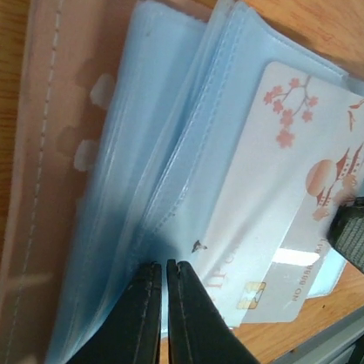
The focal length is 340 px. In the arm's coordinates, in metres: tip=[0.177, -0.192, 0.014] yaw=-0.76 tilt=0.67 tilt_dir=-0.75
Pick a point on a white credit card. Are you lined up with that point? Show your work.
White credit card: pixel (296, 179)
Going straight down, the gripper lands at: (165, 280)
Error right in the image: about 0.046 m
Error up in the image: about 0.020 m
Image right, in the arm's axes = (cos(yaw), sin(yaw)) = (cos(-0.76), sin(-0.76)) = (0.725, -0.689)
Image up, in the arm's axes = (-sin(yaw), cos(yaw)) = (0.689, 0.725)
Move = error right * image right + error up * image up = 0.046 * (0.725, -0.689) + 0.020 * (0.689, 0.725) = (0.047, -0.017) m
Goal = tip + move = (0.177, -0.192) + (0.047, -0.017) = (0.224, -0.209) m
Distance to move = sqrt(0.047^2 + (-0.017)^2) = 0.050 m
Lined up (within 0.02 m)? 0.050 >= 0.02, so no
